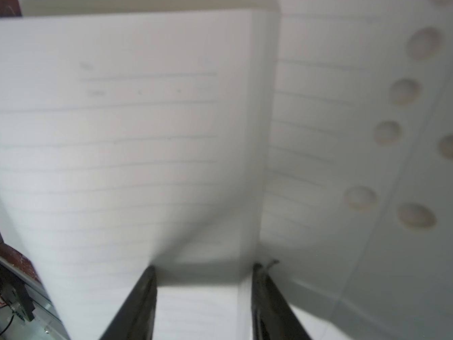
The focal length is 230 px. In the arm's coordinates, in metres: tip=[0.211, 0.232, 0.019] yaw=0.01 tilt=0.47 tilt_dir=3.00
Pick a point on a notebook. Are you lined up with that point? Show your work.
Notebook: at (416, 225)
Going straight down, the gripper lands at: (210, 264)
Error right in the picture ~ 0.058 m
Error up in the picture ~ 0.042 m
Picture right, in the arm's axes = (cos(yaw), sin(yaw)) = (cos(0.01), sin(0.01)) = (1.000, 0.010)
Picture up, in the arm's axes = (-sin(yaw), cos(yaw)) = (-0.010, 1.000)
Move = error right * picture right + error up * picture up = 0.058 * (1.000, 0.010) + 0.042 * (-0.010, 1.000) = (0.058, 0.043) m
Target = tip + move = (0.211, 0.232) + (0.058, 0.043) = (0.269, 0.275) m
Distance to move = sqrt(0.058**2 + 0.043**2) = 0.072 m
Lined up (within 0.02 m)? 0.072 >= 0.02, so no
